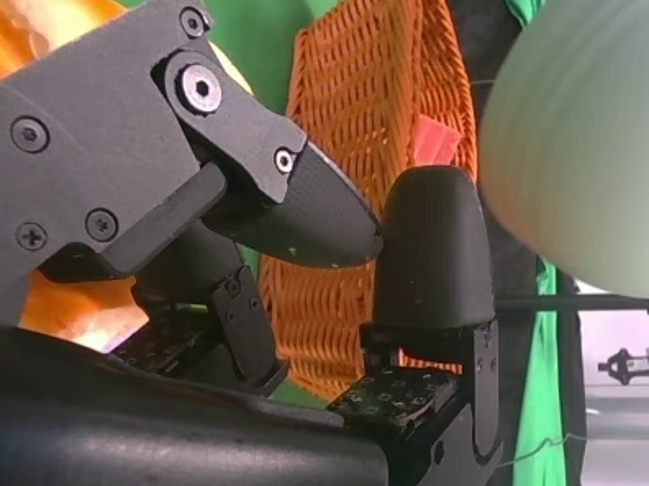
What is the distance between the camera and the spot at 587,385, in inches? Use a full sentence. The spot at 587,385 appears at a camera distance of 57.2 in.
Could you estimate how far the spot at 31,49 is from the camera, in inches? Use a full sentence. The distance from the camera to the spot at 31,49 is 5.1 in.
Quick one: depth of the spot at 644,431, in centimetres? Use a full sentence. The distance between the lens and the spot at 644,431 is 142.6 cm.
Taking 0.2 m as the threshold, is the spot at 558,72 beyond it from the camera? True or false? True.
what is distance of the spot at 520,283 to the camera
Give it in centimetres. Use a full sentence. Measured from the camera, the spot at 520,283 is 92.9 cm away.
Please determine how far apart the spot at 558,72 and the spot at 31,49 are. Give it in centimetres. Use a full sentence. The segment joining the spot at 558,72 and the spot at 31,49 has a length of 21.5 cm.
